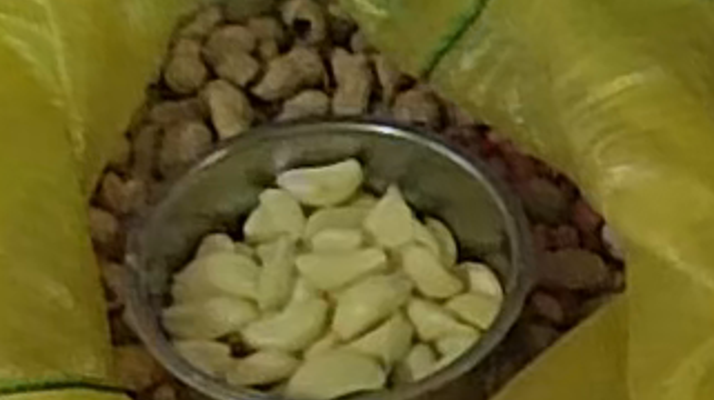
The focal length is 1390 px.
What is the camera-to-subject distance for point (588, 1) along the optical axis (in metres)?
0.486

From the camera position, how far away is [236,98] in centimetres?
54.8

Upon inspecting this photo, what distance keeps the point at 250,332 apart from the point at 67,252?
63mm

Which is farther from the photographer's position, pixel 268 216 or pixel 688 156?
pixel 268 216

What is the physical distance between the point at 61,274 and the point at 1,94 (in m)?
0.076

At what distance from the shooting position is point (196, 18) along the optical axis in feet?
1.973

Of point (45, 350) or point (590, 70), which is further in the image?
point (590, 70)

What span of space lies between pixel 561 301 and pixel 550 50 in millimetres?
90

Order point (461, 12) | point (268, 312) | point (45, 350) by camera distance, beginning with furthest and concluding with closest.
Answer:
1. point (461, 12)
2. point (268, 312)
3. point (45, 350)

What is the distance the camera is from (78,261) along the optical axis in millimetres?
448

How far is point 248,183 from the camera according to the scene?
0.506 metres

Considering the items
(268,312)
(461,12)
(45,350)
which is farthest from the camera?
(461,12)

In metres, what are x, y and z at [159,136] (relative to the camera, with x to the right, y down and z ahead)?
(-0.075, -0.024, 0.531)

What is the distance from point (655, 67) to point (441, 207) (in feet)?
0.311

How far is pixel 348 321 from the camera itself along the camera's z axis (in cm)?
44.9

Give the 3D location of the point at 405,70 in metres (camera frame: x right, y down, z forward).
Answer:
(0.020, -0.052, 0.552)

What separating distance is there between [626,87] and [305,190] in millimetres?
117

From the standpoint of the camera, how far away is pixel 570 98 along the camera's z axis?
477mm

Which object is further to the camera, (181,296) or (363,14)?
(363,14)

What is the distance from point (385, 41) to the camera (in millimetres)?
556

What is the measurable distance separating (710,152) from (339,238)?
12.4 centimetres

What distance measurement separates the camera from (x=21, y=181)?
1.484 feet

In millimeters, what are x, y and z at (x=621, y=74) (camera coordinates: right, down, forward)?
(89, -42, 461)
